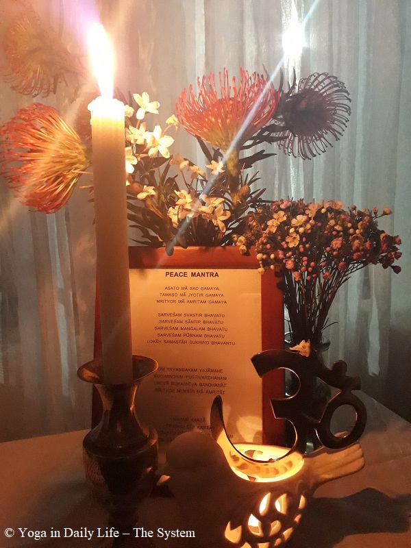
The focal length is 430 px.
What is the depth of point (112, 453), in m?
0.295
